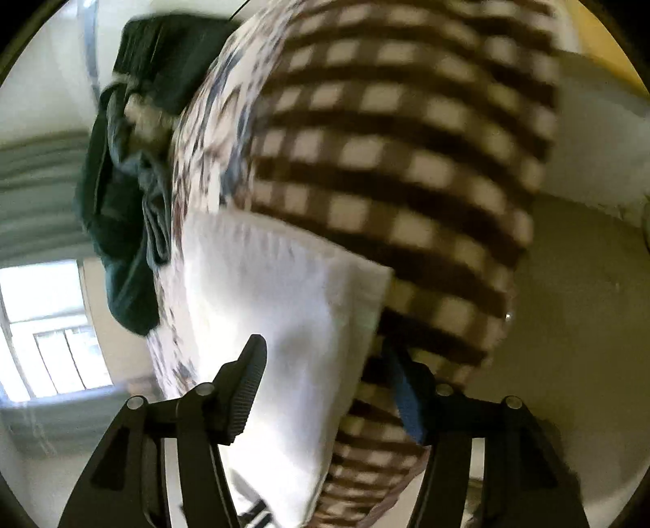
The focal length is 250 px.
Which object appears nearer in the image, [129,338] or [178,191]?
[178,191]

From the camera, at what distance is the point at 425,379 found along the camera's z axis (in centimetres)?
8.0

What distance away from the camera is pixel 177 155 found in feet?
1.310

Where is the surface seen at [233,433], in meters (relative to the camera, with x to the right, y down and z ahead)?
(-0.029, 0.051, 0.067)

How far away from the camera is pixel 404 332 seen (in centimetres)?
10.1

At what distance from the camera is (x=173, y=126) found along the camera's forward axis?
43.7 cm

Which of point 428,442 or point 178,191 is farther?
point 178,191

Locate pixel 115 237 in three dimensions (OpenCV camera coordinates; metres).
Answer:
(-0.634, -0.117, 0.573)

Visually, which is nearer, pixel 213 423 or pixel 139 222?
pixel 213 423

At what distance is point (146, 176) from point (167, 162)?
59 millimetres

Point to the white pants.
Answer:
(276, 293)

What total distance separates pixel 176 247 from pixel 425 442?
0.467 m

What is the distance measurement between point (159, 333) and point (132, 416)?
3.099 ft

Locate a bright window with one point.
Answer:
(44,325)

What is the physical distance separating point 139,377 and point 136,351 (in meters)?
0.331

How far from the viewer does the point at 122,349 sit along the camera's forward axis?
1622 mm

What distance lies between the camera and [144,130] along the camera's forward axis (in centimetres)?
39.1

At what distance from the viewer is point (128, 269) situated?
640mm

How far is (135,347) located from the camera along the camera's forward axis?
1.704 m
